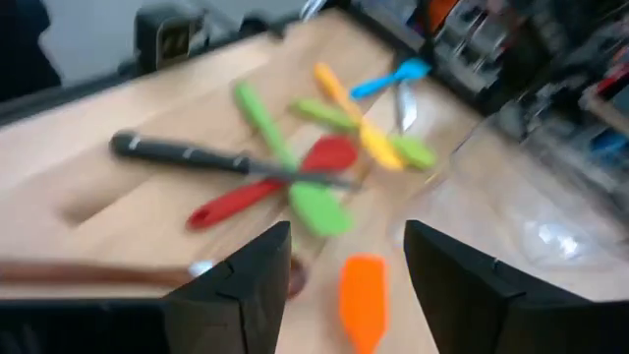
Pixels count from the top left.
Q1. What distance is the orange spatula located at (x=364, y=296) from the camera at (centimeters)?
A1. About 23.3 cm

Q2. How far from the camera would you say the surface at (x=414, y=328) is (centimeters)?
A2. About 26.4 cm

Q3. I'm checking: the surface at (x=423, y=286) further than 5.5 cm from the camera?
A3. Yes

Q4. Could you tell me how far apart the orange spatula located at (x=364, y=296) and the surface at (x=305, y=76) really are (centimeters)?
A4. About 30.3 cm

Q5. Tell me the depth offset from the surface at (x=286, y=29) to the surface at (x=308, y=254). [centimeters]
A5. About -21.7 cm

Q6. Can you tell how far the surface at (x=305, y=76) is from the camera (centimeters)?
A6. About 42.9 cm

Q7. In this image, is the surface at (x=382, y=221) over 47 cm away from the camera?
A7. No

